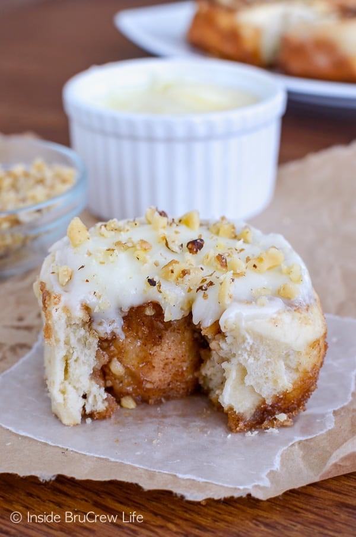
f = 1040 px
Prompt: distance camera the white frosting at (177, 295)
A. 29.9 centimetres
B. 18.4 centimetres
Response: A

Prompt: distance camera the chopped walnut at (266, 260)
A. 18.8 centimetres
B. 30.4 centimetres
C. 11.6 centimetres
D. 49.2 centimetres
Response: B

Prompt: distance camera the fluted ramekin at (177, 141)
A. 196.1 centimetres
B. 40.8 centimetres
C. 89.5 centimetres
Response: B

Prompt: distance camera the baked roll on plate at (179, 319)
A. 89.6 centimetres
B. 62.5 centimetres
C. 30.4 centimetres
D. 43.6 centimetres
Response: C

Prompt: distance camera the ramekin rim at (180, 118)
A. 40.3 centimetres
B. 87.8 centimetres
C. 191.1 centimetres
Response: A

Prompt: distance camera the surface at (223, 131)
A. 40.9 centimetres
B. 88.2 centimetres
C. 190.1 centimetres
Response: A

